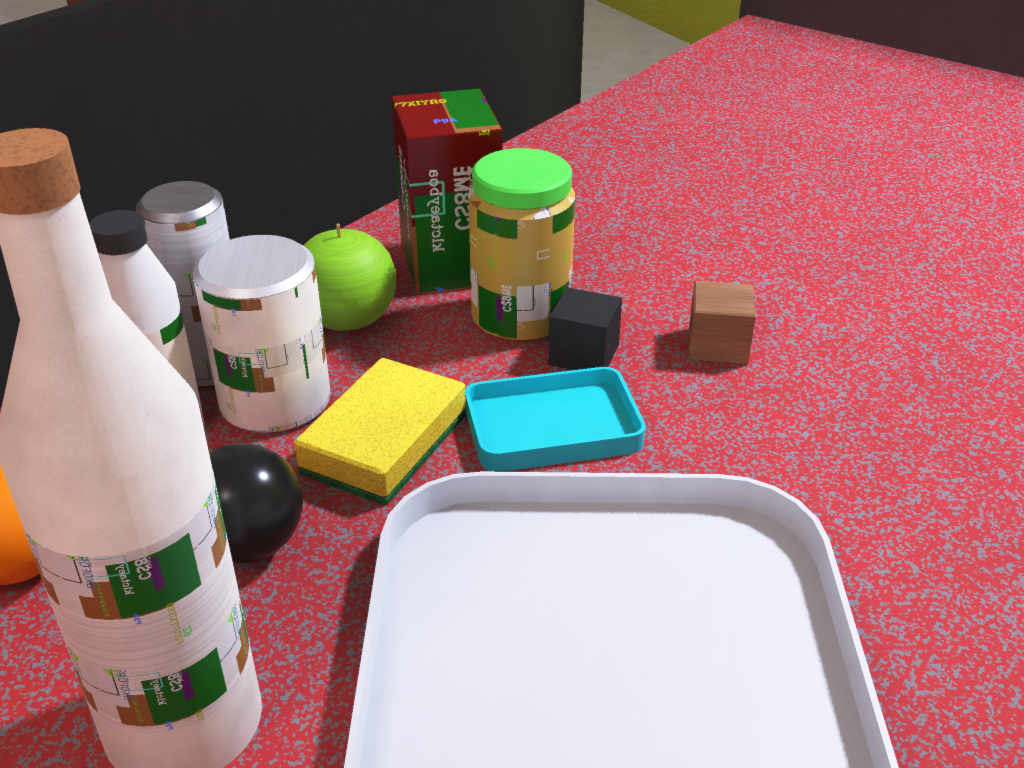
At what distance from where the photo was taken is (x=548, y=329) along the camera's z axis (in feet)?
2.611

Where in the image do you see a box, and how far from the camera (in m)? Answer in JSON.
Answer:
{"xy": [439, 181], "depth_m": 0.801}

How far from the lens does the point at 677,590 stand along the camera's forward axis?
60.5cm

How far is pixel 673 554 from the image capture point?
627mm

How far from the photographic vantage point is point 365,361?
0.783m

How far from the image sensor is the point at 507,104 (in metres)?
1.503

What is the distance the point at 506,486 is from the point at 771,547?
0.157m

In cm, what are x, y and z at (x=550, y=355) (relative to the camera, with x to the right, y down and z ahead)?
(2.7, -2.0, 77.4)

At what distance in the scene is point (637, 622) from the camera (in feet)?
1.924

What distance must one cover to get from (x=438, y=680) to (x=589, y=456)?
19.4cm

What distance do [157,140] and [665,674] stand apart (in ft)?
2.532

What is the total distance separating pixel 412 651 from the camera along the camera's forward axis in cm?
57.1

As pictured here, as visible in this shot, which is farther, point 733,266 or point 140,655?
point 733,266

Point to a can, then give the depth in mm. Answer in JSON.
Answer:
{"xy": [263, 332], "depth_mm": 668}

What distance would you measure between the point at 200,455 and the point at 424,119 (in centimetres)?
43.0

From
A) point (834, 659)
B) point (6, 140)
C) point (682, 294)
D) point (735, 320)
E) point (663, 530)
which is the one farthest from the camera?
point (682, 294)

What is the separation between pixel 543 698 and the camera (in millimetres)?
547

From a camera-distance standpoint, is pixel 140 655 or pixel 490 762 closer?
pixel 140 655

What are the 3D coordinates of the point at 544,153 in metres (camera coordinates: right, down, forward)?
(0.023, -0.162, 0.773)
